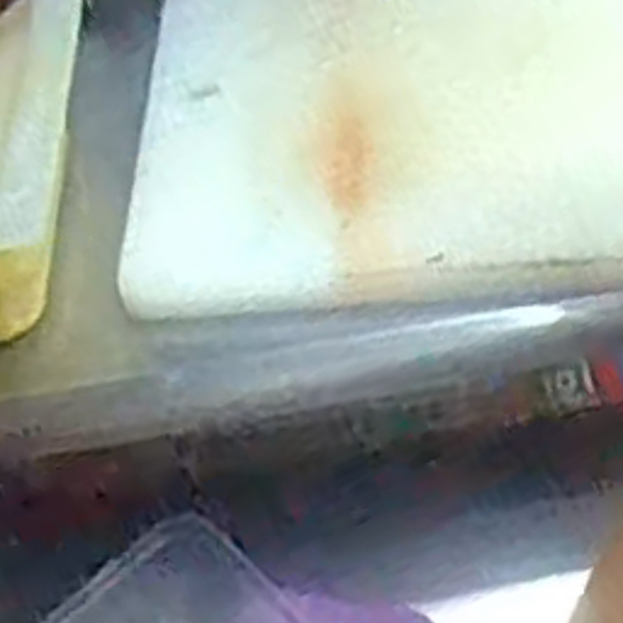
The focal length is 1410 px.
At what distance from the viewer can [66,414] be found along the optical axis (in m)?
0.64

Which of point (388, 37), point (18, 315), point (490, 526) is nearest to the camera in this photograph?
point (18, 315)

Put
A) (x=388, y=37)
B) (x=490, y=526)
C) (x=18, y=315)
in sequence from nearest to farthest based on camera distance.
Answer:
(x=18, y=315) < (x=490, y=526) < (x=388, y=37)

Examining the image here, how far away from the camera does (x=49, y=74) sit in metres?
0.67

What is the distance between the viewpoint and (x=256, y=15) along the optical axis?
0.81 meters

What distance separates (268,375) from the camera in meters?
0.65

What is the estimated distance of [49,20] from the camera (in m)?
0.68

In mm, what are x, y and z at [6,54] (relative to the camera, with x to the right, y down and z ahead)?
(-139, -118, 659)

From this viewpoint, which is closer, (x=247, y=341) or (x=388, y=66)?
(x=247, y=341)

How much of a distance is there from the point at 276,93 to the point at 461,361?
0.20 m

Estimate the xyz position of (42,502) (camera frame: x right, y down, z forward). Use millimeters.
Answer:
(-131, 93, 720)

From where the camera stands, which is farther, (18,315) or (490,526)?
(490,526)

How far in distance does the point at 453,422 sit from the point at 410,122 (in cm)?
16.3

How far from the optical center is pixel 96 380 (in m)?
0.64

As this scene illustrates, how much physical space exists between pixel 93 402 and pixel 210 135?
168 mm

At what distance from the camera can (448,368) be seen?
660 millimetres

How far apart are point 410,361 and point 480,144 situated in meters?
0.16

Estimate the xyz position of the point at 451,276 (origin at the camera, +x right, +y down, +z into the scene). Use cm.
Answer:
(6.4, -1.6, 64.4)

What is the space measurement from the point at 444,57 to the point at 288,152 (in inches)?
4.57

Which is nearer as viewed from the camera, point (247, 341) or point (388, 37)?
point (247, 341)

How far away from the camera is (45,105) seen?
66.1 cm

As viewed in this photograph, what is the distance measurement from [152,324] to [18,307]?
0.06 metres

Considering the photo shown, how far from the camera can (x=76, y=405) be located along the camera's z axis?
2.099 ft
